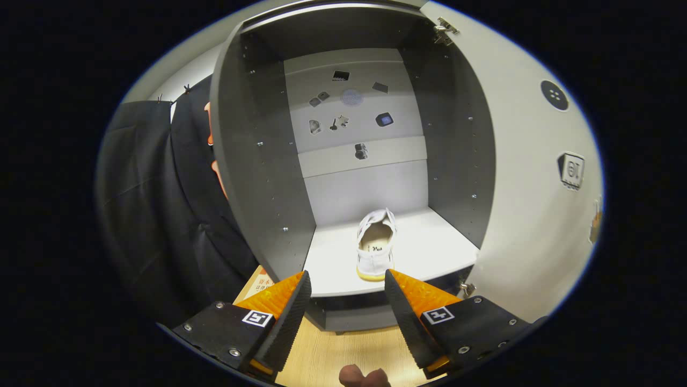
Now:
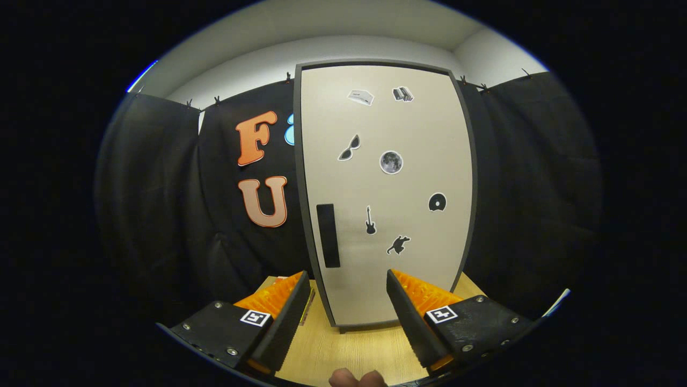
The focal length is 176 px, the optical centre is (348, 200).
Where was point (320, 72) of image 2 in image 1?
out of view
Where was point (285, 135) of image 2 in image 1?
hidden
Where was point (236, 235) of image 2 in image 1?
[220, 224]
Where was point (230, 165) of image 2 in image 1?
[202, 145]
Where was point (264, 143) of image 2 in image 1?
hidden
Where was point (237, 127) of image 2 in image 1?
[207, 102]
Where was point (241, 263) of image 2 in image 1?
[231, 256]
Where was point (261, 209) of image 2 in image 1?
hidden
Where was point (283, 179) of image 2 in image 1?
hidden
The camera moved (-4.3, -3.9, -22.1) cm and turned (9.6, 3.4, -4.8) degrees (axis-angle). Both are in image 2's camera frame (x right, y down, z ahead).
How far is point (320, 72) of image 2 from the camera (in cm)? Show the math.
Same point in image 1: out of view, so can't triangulate
Depth ≈ 26.8 cm
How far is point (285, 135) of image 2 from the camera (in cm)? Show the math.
Same point in image 1: hidden, so can't triangulate
Depth ≈ 77.3 cm
